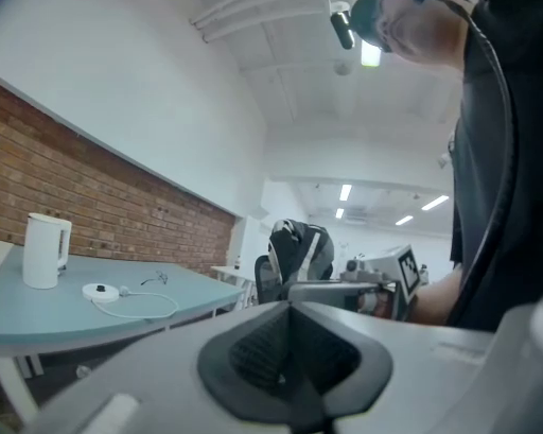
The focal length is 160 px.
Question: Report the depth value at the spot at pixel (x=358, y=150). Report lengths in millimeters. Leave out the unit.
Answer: 2088

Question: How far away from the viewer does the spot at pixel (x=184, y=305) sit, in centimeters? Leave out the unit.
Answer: 58.7

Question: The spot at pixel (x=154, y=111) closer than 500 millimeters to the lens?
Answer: Nope

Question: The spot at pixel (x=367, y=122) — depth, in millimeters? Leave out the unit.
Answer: 2149

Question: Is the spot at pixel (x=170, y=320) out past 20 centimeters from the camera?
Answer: Yep

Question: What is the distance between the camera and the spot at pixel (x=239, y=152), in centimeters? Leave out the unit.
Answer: 199.3

